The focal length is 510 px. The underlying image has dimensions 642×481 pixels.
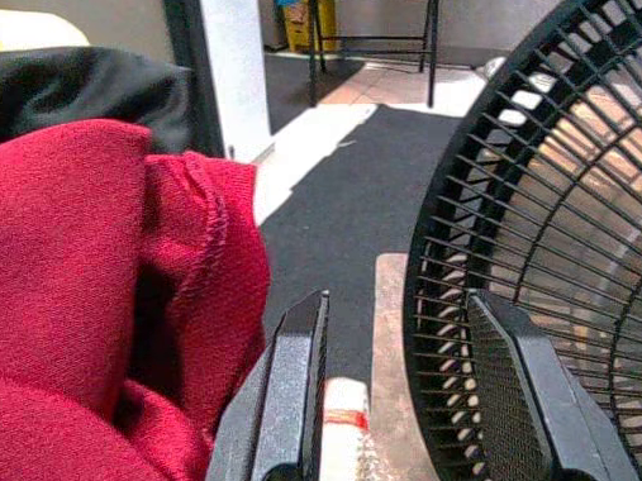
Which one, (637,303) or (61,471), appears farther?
(637,303)

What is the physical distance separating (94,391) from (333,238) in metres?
0.92

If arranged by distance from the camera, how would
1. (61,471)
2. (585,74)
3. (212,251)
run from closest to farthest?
(61,471), (212,251), (585,74)

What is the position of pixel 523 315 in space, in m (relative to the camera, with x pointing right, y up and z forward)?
(0.038, -0.014, 0.094)

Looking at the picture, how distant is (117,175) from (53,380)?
4.8 cm

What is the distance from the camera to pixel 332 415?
1.505ft

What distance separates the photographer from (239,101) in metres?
1.07

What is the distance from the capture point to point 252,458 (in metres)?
0.07

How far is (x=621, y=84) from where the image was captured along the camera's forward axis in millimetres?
161

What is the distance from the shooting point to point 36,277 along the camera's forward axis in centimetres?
9.1

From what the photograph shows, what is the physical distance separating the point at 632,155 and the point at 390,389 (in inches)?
23.58

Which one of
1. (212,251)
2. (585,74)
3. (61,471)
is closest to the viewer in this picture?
(61,471)

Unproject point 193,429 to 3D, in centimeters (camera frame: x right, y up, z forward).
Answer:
(-2.7, -4.0, 11.0)

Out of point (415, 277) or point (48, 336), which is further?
point (415, 277)

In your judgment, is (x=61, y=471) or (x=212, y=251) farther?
(x=212, y=251)

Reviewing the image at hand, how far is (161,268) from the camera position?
11.0cm

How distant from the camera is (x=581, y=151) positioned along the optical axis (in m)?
0.17

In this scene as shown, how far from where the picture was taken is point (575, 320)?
0.593 ft

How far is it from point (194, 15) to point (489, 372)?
37.50 inches

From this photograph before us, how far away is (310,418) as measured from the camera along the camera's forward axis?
73mm

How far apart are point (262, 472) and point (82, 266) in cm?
5.3

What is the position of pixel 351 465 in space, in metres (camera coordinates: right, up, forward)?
(0.026, -0.187, 0.426)
